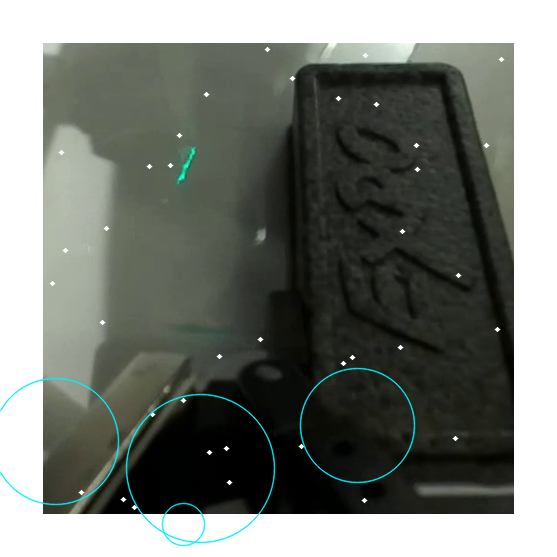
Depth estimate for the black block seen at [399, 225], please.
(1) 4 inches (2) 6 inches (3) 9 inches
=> (2) 6 inches
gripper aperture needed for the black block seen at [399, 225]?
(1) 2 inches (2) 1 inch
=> (1) 2 inches
